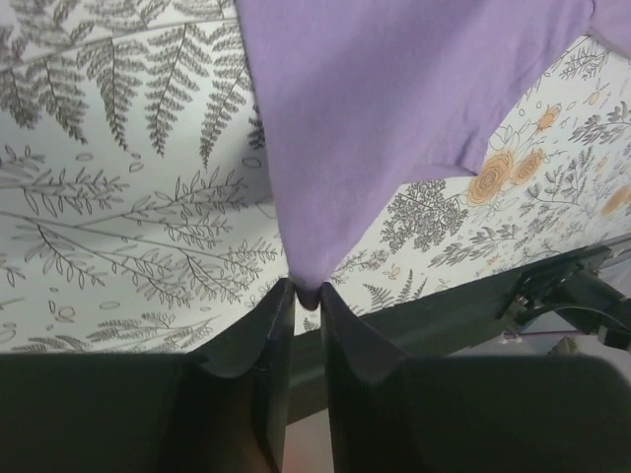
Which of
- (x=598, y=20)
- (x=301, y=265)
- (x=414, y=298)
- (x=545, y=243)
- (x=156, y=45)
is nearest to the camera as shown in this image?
(x=156, y=45)

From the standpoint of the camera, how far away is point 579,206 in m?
0.377

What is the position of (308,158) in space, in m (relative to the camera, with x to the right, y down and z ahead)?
(0.000, -0.035, 0.167)

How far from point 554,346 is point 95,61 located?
2.594ft

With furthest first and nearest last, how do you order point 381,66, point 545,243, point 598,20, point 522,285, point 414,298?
1. point 522,285
2. point 545,243
3. point 414,298
4. point 598,20
5. point 381,66

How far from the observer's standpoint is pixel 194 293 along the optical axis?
0.193m

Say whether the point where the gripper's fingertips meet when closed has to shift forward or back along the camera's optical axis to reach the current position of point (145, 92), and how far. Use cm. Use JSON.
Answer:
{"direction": "back", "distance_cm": 2.1}

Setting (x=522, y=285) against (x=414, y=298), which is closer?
(x=414, y=298)

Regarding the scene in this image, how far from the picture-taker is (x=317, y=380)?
31.7 centimetres

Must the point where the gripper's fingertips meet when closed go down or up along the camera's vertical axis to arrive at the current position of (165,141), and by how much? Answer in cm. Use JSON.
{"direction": "up", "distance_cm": 5.4}

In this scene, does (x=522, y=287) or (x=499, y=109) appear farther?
(x=522, y=287)

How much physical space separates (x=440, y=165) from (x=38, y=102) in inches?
7.50

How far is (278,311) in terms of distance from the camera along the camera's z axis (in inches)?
4.12

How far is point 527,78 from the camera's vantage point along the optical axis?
21.3cm

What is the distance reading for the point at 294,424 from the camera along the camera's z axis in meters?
0.346

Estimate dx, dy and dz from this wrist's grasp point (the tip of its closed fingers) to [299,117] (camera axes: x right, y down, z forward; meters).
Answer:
(-0.002, -0.068, 0.010)

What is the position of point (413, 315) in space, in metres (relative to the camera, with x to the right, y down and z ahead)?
(0.091, 0.065, 0.334)

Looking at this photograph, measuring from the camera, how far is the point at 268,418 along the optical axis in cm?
7.2

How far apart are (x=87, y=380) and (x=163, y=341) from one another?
0.184 meters

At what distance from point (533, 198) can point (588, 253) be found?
0.768ft

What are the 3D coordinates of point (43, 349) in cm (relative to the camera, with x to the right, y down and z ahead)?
(-11.6, 4.8, 16.8)

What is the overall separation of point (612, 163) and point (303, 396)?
35.3 cm

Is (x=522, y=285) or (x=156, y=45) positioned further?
(x=522, y=285)

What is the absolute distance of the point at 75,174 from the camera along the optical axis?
0.133 meters

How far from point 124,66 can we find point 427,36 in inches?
4.91

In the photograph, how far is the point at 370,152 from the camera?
7.34 inches

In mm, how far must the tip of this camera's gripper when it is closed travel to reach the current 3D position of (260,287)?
70
